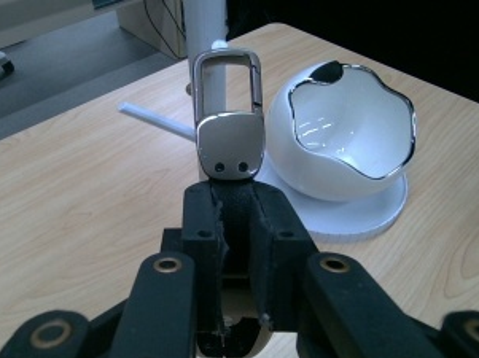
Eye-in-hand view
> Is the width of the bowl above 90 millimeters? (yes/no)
yes
